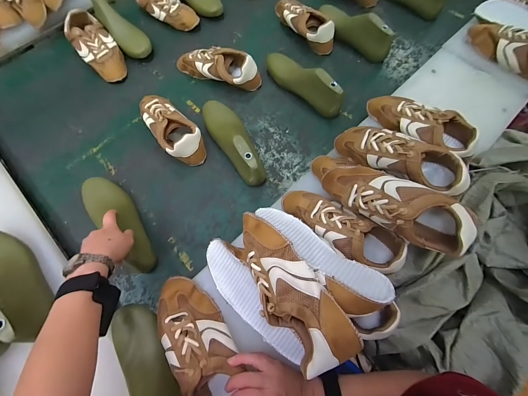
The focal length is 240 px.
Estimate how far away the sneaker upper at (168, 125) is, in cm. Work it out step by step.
Endpoints: (140, 102), (205, 160)
Physical size: about 20.9 cm
Size in the image = sqrt((205 - 140)^2 + (160 - 102)^2) = 87 px
Depth = focal length * physical size / size in the image = 240 * 20.9 / 87 = 57.7 cm
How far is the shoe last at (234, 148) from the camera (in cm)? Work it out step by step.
Endpoints: (207, 101), (264, 181)
Physical size: about 22.8 cm
Size in the image = sqrt((264 - 207)^2 + (181 - 101)^2) = 98 px
Depth = focal length * physical size / size in the image = 240 * 22.8 / 98 = 55.8 cm
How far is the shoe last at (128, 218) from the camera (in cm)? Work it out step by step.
Endpoints: (85, 180), (156, 265)
Physical size: about 23.1 cm
Size in the image = sqrt((156 - 85)^2 + (265 - 180)^2) = 111 px
Depth = focal length * physical size / size in the image = 240 * 23.1 / 111 = 49.9 cm
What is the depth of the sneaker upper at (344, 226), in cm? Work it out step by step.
Endpoints: (282, 198), (405, 262)
Physical size: about 25.5 cm
Size in the image = sqrt((405 - 282)^2 + (262 - 198)^2) = 139 px
Depth = focal length * physical size / size in the image = 240 * 25.5 / 139 = 44.0 cm
